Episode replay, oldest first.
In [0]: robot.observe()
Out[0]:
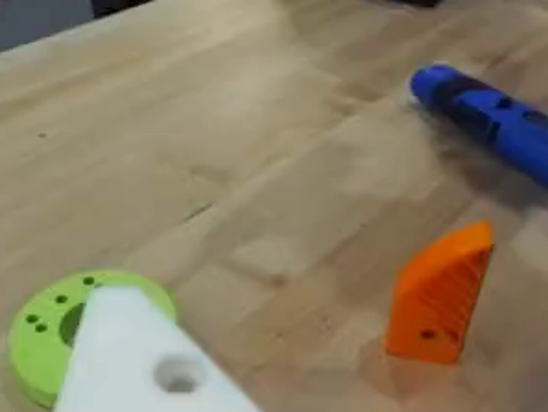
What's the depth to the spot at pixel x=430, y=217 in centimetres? Approx. 47.4 centimetres.
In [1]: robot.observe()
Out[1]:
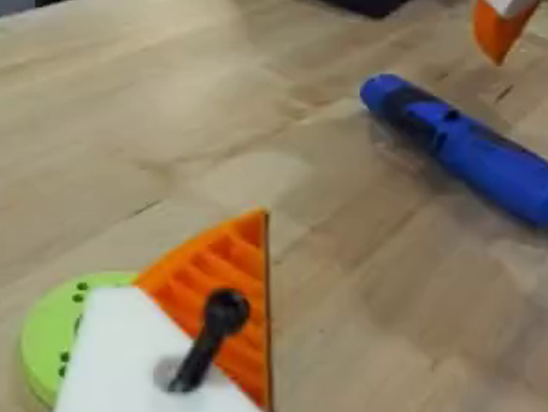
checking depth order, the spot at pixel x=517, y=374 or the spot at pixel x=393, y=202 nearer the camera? The spot at pixel x=517, y=374.
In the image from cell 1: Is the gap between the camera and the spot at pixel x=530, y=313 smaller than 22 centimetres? No.
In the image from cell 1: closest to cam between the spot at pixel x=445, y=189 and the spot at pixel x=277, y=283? The spot at pixel x=277, y=283.
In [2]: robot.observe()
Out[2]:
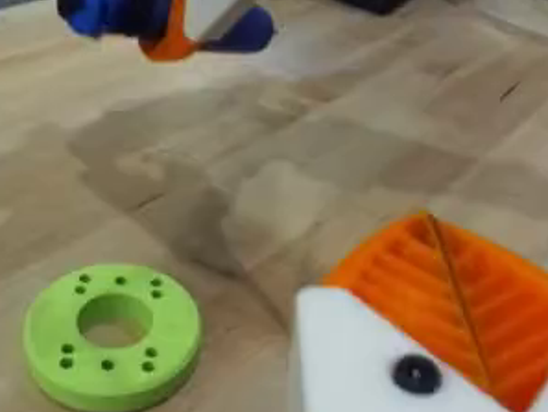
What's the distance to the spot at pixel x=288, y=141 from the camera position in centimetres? Approx. 54.1 centimetres.
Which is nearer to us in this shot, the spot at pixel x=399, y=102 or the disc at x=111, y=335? The disc at x=111, y=335.
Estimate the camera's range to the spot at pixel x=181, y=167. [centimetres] Approx. 49.2 centimetres.
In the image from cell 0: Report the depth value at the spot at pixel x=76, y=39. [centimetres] Approx. 68.5 centimetres.
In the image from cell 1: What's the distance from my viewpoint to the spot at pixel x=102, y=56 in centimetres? Approx. 62.8 centimetres.
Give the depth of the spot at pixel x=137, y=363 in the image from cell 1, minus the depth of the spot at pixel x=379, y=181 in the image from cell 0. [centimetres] -35.1 centimetres.
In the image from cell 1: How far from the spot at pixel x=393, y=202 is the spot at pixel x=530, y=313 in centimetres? Approx. 12.7 centimetres.
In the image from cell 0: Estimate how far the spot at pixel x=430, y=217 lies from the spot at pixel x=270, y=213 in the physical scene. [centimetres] Approx. 11.3 centimetres.
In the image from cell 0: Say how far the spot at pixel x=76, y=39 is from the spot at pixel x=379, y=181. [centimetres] Approx. 36.6 centimetres.
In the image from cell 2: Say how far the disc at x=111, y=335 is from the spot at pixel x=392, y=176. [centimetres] Approx. 26.2 centimetres.
